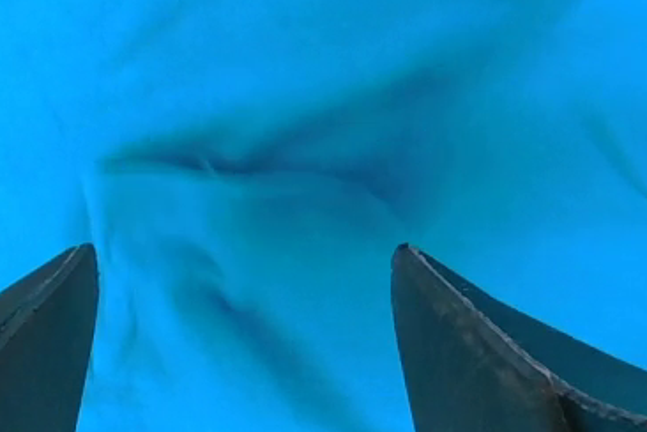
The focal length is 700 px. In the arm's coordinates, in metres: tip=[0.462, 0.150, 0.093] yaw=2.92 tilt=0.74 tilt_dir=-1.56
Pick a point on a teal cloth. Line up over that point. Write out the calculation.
Teal cloth: pixel (244, 18)
Spot straight below the gripper: (290, 203)
Gap right in the picture ≈ -0.014 m
Gap up in the picture ≈ 0.055 m
Picture right, in the arm's axes = (cos(yaw), sin(yaw)) = (cos(2.92), sin(2.92)) = (-0.976, 0.220)
Picture up, in the arm's axes = (-sin(yaw), cos(yaw)) = (-0.220, -0.976)
Move = gap right × picture right + gap up × picture up = -0.014 × (-0.976, 0.220) + 0.055 × (-0.220, -0.976) = (0.002, -0.057) m
New position = tip + move = (0.462, 0.150) + (0.002, -0.057) = (0.464, 0.093) m
Length of the move = √(0.002² + (-0.057)²) = 0.057 m
Lined up to begin with (within 0.02 m)? 0.057 ≥ 0.02, so no
